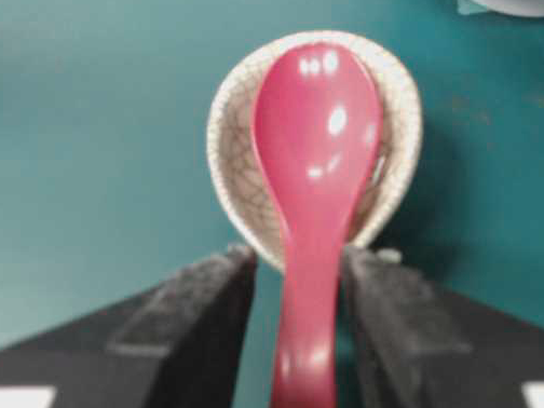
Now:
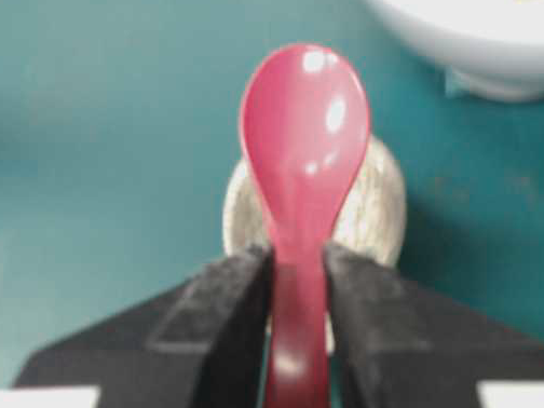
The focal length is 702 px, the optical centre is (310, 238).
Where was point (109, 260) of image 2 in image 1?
[80, 196]
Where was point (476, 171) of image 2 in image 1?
[496, 91]
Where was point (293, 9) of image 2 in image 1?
out of view
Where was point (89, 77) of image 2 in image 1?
[64, 9]
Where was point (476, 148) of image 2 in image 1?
[496, 68]
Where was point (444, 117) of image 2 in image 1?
[458, 37]
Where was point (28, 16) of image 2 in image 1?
out of view
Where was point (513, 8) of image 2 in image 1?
out of view
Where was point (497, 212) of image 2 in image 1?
[521, 134]
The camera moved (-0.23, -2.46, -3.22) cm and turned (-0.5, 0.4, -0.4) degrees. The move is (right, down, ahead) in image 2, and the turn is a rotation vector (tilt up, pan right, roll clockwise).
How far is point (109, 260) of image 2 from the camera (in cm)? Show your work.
In image 1: (80, 196)
Lens distortion: small
Corrected for the turn = (80, 196) rotated by (0.5, -0.4, 0.4) degrees = (75, 188)
Parallax in y = 188 - 260 = -72 px
Pixels from centre = 188 - 238 = -50 px
Depth = (focal length * move down - pixels from centre * move ahead) / parallax = (702 * (-2.46) - (-50) * (-3.22)) / (-72) = (-1726.92 - 161) / (-72) = -1887.92 / (-72) = 26.2 cm
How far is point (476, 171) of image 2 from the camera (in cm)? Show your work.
In image 1: (496, 91)
Lens distortion: small
Corrected for the turn = (496, 91) rotated by (0.5, -0.4, 0.4) degrees = (492, 86)
Parallax in y = 86 - 171 = -85 px
Pixels from centre = 86 - 238 = -152 px
Depth = (focal length * move down - pixels from centre * move ahead) / parallax = (702 * (-2.46) - (-152) * (-3.22)) / (-85) = (-1726.92 - 489.44) / (-85) = -2216.36 / (-85) = 26.1 cm
